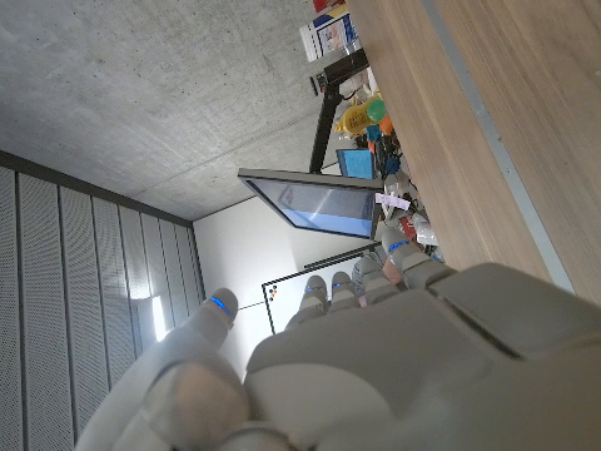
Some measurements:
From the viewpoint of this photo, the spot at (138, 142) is 145.0 cm away.
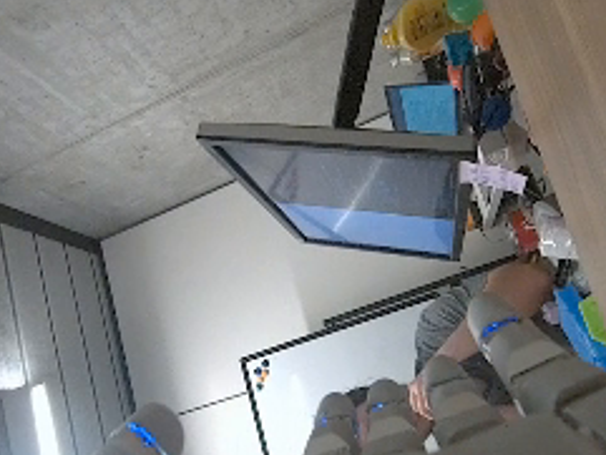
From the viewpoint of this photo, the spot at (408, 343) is 212.6 cm away.
